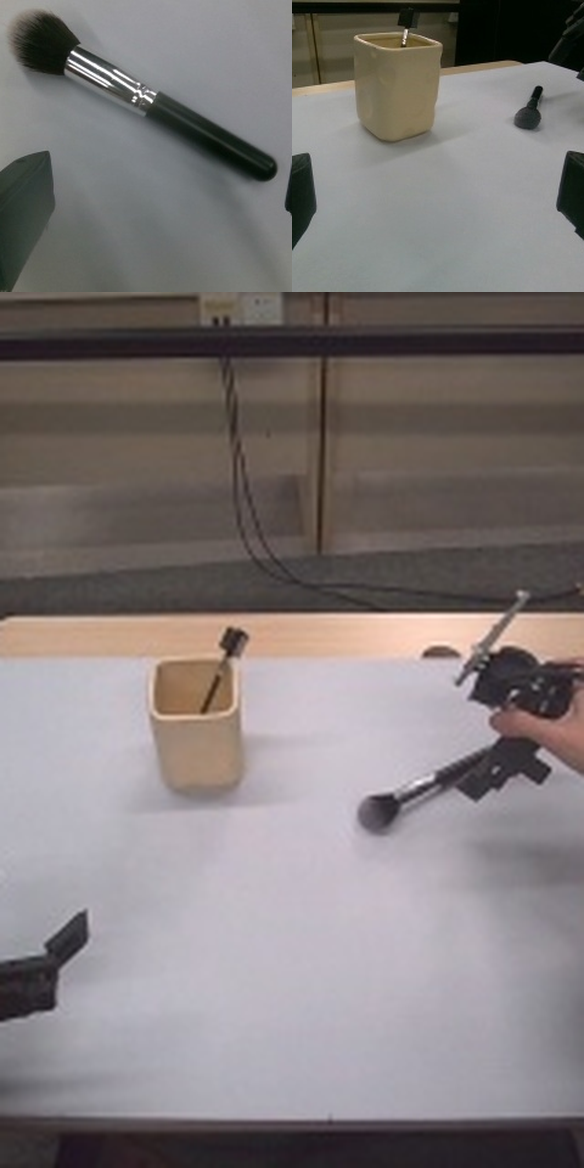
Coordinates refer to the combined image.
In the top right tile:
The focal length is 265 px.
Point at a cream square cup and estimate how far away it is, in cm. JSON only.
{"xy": [397, 85], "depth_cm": 27.1}
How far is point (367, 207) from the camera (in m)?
0.227
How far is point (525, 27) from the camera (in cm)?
128.9
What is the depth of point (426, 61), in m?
0.278
